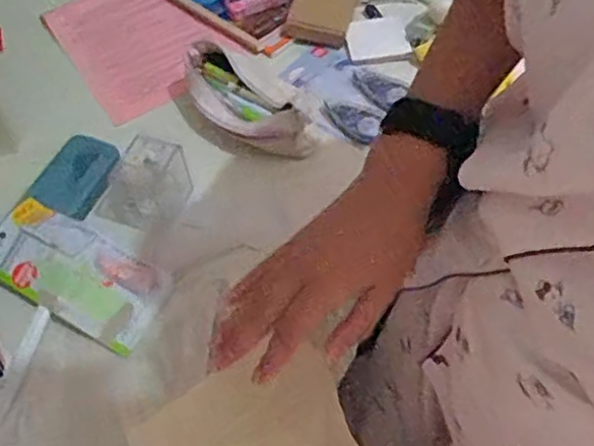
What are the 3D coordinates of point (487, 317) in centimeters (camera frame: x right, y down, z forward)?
(12.2, 6.0, 43.2)

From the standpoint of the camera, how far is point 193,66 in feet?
2.557

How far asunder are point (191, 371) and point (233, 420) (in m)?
0.175

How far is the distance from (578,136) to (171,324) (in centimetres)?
49.0

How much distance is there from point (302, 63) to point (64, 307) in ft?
1.453

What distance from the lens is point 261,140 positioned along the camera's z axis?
28.59 inches

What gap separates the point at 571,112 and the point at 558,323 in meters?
0.104

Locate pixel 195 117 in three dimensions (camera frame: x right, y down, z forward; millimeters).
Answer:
(-130, -135, 811)

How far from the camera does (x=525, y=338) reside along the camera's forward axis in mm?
381

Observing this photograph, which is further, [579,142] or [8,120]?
[8,120]

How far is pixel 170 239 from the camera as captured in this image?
0.705 meters

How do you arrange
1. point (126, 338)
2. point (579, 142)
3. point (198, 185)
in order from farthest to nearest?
1. point (198, 185)
2. point (126, 338)
3. point (579, 142)

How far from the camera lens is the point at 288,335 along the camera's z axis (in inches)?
16.94

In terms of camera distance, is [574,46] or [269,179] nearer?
[574,46]

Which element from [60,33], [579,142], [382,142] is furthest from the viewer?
[60,33]

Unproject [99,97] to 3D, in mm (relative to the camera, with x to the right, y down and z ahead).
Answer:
(-261, -166, 824)

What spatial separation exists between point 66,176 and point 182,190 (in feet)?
0.433

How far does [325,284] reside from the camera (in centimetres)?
43.2

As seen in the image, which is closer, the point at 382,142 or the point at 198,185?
the point at 382,142

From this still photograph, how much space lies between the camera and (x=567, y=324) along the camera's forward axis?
0.299 meters

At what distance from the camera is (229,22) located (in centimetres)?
88.2

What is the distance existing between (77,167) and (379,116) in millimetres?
366

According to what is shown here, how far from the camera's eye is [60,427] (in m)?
0.584
